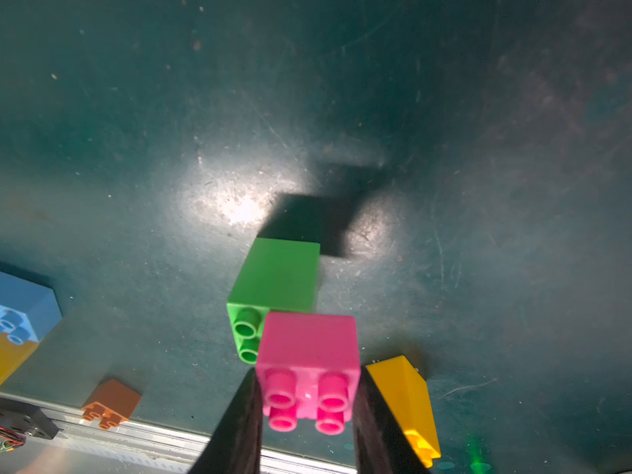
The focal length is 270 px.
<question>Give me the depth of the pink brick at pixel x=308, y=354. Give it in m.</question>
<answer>0.084 m</answer>
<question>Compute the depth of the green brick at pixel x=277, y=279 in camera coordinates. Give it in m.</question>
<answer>0.109 m</answer>
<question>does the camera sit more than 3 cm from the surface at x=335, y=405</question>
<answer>yes</answer>
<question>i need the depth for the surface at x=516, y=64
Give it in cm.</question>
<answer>8.6 cm</answer>
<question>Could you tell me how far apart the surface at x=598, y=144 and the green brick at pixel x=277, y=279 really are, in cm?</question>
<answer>12.2 cm</answer>
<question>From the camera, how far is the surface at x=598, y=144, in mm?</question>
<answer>96 mm</answer>
